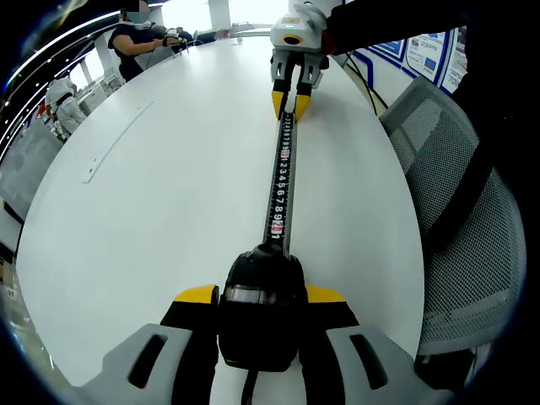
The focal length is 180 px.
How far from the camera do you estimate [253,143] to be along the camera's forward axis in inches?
10.14

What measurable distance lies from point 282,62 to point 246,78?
225 mm

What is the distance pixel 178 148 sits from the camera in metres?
0.260

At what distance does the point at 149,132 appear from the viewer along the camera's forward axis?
296 millimetres

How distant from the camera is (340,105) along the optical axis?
0.326 metres

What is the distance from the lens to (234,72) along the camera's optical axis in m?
0.447

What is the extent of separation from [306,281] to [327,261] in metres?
0.030

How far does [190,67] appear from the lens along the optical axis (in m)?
0.561

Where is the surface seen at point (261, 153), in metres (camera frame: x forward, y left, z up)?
(0.246, 0.007, 0.075)

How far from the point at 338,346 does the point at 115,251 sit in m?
0.264

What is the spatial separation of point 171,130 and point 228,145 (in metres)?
0.142

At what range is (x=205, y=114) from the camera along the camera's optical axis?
311 millimetres

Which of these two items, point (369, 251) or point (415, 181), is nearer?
point (369, 251)

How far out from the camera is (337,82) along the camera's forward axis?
407 mm

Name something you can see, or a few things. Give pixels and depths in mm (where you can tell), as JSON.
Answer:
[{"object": "case", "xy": [262, 306], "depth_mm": 77}, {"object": "blade", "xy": [283, 179], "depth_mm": 215}, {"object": "grey mesh chair", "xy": [460, 237]}]

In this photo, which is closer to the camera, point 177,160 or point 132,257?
point 132,257

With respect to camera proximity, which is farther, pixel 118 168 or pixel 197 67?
pixel 197 67

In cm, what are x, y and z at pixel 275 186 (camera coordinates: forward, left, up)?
(21.1, -1.1, 2.4)
